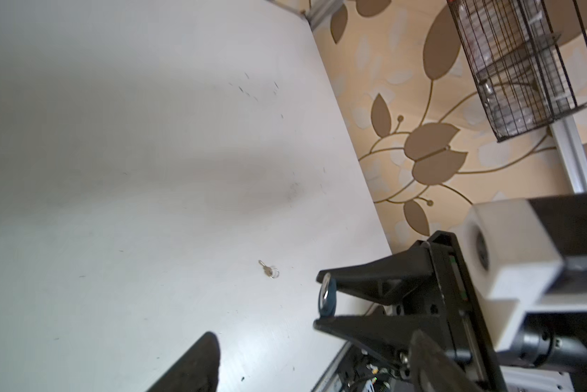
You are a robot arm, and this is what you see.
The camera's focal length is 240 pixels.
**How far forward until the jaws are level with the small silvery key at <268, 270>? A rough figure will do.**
0.24 m

